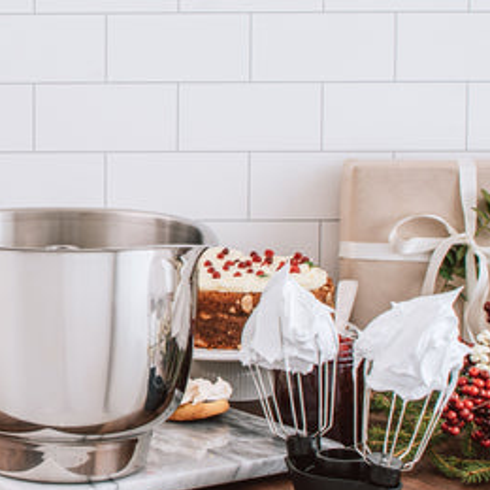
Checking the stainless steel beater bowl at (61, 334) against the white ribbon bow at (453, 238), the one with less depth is the stainless steel beater bowl.
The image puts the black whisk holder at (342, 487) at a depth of 1.4 meters.
